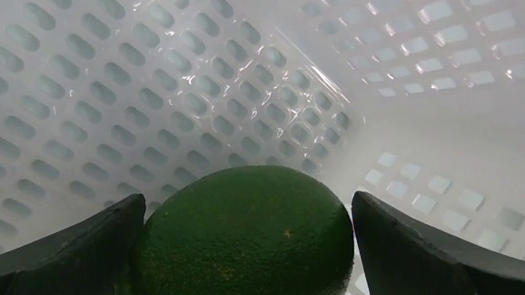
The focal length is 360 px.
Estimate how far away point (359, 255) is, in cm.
15.2
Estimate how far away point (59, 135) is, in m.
0.133
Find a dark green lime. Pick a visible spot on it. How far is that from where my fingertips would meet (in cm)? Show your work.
Where the fingertips would meet: pixel (247, 202), depth ≈ 14.9 cm
Dark green lime: pixel (244, 252), depth ≈ 10.4 cm
Forward = object depth − fingertip depth = 10.4 − 14.9 = -4.5 cm
Right of the fingertips ≈ 0.0 cm
Down from the fingertips ≈ 0.9 cm
Straight-line distance = √(forward² + right² + down²) = √((-4.5)² + 0.0² + 0.9²) = 4.6 cm
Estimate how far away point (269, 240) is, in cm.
10.6
